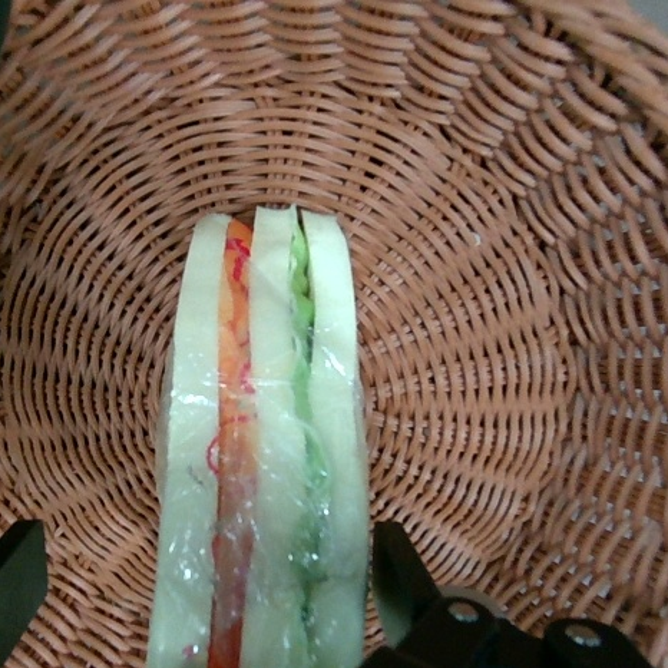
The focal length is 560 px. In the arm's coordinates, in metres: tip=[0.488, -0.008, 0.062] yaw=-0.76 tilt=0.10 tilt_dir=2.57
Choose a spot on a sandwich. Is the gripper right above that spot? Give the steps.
Sandwich: pixel (258, 473)
Spot straight below the gripper: (213, 529)
Offset right in the image ≈ 0.016 m
Offset up in the image ≈ 0.029 m
Image right, in the arm's axes = (cos(yaw), sin(yaw)) = (cos(-0.76), sin(-0.76)) = (0.725, -0.689)
Image up, in the arm's axes = (-sin(yaw), cos(yaw)) = (0.689, 0.725)
Move = offset right × image right + offset up × image up = 0.016 × (0.725, -0.689) + 0.029 × (0.689, 0.725) = (0.032, 0.010) m
Target = tip + move = (0.488, -0.008) + (0.032, 0.010) = (0.520, 0.002) m
Distance to move = √(0.032² + 0.010²) = 0.034 m
Lined up (within 0.02 m)? 0.034 ≥ 0.02, so no
